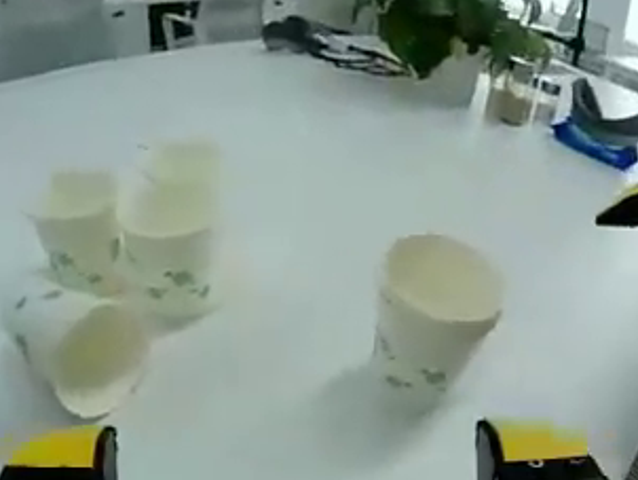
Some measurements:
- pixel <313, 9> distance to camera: 144 centimetres
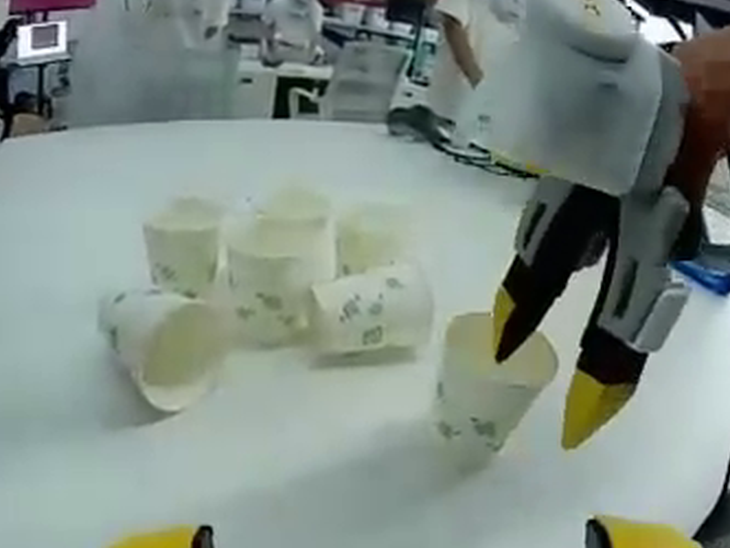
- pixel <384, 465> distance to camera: 27 centimetres
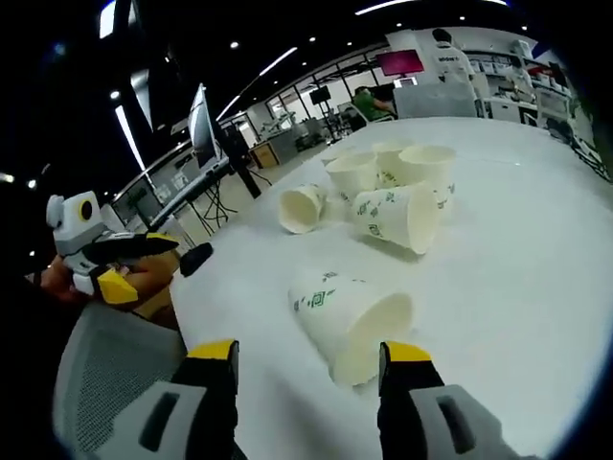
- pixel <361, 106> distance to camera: 195 centimetres
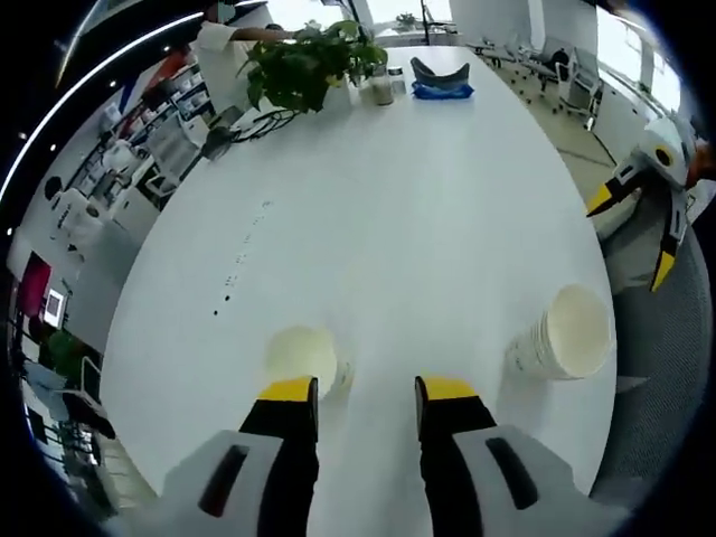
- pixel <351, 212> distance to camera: 37 centimetres
